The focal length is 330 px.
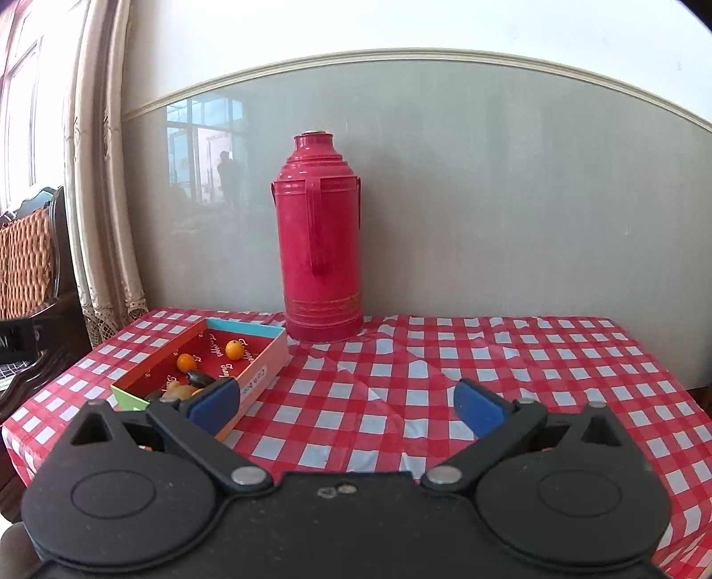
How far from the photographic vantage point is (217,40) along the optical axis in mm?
557

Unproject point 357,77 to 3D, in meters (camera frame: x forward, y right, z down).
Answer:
(0.552, 0.019, -0.448)

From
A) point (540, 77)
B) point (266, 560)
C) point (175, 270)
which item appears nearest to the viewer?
point (266, 560)

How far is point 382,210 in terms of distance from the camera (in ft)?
2.097

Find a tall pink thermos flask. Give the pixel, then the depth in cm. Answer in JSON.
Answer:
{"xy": [321, 240], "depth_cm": 51.4}

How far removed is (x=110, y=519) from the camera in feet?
0.116

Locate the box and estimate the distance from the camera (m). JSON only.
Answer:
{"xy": [262, 360], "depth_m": 0.444}

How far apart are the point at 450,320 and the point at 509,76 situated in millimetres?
525

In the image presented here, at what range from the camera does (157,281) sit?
0.803 m

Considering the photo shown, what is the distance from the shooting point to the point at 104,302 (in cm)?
69.1

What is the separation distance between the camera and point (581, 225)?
1.833ft

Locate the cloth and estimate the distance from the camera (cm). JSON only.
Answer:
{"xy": [489, 356], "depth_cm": 50.8}

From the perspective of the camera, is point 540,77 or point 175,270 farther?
point 175,270

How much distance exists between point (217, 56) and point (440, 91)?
0.515 metres

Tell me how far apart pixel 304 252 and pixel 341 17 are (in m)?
0.522

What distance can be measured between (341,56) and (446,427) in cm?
68.2

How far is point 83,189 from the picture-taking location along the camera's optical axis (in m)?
0.588

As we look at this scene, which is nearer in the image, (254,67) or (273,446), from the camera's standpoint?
(273,446)

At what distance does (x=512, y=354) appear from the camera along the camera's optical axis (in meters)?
0.497

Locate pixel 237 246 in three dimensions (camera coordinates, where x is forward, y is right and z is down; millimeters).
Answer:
(724, -252, -128)
